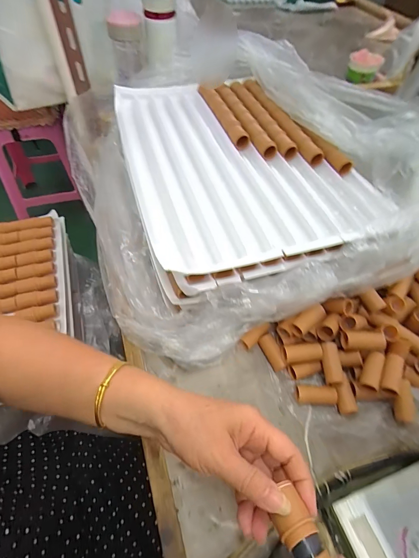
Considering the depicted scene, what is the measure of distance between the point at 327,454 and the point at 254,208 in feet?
1.016

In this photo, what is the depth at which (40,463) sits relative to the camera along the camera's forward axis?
379 mm

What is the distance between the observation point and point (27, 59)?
0.539 m

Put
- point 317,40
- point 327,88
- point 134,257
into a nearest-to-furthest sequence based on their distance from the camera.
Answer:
point 134,257 → point 327,88 → point 317,40

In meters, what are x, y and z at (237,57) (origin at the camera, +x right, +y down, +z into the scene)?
(0.053, -0.415, 0.579)

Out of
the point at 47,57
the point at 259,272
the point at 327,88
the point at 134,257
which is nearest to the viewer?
the point at 259,272

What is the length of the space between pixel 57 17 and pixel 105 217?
37.7 centimetres

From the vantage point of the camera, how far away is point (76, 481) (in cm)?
37.4

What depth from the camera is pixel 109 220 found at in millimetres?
472

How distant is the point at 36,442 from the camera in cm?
40.5

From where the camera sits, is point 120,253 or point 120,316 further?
point 120,253

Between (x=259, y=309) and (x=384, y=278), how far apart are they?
0.510 ft

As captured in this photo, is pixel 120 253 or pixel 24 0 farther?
pixel 24 0

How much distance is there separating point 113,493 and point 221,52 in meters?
0.742

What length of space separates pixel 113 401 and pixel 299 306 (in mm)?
224

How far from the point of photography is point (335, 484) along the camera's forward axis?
1.050 ft

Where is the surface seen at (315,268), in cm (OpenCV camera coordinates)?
(11.6, -1.2, 33.8)

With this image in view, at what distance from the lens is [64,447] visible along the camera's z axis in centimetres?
41.3

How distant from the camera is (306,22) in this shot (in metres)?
1.154

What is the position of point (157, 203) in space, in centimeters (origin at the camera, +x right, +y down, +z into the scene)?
(-7.3, -10.7, 43.3)

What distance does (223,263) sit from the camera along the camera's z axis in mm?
340

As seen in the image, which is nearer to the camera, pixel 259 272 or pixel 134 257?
pixel 259 272

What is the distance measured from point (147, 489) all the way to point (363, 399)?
29.9 centimetres
